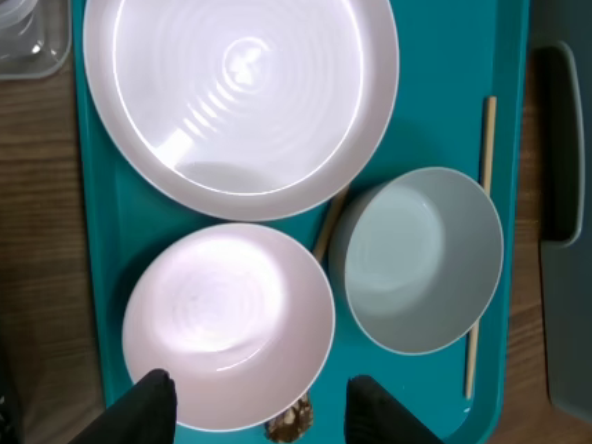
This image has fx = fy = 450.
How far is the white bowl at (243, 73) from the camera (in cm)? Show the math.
Physical size ≈ 17.9 cm
Edges: (95, 102), (393, 102)
Size in the image = 393 − 95 = 298 px
Depth = focal length × physical size ÷ size in the image = 450 × 17.9 ÷ 298 = 27.0 cm
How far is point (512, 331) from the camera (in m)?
0.38
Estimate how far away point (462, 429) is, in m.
0.37
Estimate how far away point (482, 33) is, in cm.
32.3
